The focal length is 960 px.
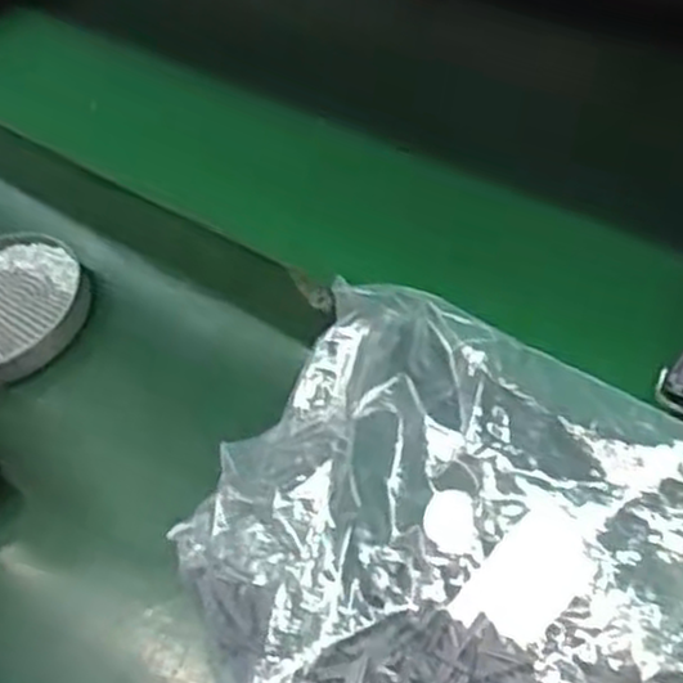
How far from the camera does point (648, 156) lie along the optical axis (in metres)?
1.043

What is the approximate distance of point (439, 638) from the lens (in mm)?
400

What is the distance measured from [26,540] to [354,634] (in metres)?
0.200

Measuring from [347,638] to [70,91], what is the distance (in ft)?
2.344

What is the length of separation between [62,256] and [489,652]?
39.3 cm

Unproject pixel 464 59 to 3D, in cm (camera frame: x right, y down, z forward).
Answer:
(13.4, -29.3, 104.2)

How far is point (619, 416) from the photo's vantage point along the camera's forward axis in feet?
1.392

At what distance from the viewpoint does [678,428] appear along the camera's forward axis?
1.346 feet

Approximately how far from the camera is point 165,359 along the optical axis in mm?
607

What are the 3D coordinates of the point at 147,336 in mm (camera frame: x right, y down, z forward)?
(-118, -1, 617)

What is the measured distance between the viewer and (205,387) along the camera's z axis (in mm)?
601

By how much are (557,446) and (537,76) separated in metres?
0.715

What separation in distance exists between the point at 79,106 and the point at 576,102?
0.505 m

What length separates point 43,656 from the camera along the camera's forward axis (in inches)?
18.15

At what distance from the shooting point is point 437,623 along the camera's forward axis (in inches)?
16.03

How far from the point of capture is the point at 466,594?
41.2 cm

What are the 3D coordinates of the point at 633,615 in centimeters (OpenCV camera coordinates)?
(11.9, 11.1, 37.2)

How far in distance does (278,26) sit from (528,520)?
725 millimetres
